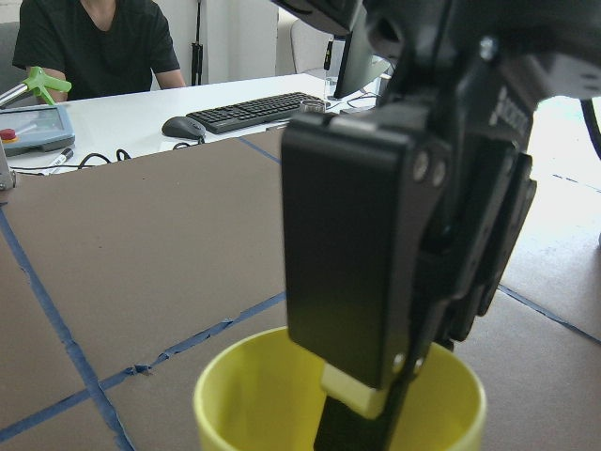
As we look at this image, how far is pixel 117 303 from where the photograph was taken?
422 mm

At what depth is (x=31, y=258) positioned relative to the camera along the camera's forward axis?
469 mm

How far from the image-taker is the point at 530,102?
13.6cm

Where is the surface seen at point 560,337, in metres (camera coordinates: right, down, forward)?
(0.253, 0.107, 0.425)

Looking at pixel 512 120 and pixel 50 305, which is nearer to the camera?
pixel 512 120

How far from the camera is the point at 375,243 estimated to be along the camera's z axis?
0.11 meters

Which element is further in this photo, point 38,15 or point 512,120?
point 38,15

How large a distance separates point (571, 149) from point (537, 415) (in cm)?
74.9

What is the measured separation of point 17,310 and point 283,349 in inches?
13.52

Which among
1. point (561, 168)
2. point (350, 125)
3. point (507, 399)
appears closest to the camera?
point (350, 125)

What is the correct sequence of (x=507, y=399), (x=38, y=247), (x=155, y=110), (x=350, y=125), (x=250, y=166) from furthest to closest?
(x=155, y=110), (x=250, y=166), (x=38, y=247), (x=507, y=399), (x=350, y=125)

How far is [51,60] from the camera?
1.26m

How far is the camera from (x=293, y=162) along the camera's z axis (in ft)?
0.36

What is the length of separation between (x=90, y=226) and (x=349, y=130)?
0.51m

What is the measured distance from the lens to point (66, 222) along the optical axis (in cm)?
53.4

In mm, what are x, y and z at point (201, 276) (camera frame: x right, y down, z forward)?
(-106, 52, 465)

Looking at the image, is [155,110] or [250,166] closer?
[250,166]

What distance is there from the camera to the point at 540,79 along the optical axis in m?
0.12

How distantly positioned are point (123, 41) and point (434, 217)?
4.861 feet

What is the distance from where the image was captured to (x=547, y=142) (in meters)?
0.94

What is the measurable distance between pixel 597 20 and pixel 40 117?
116.1 centimetres

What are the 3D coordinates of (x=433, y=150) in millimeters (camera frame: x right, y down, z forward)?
(31, -18, 101)

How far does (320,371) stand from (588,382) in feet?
1.06
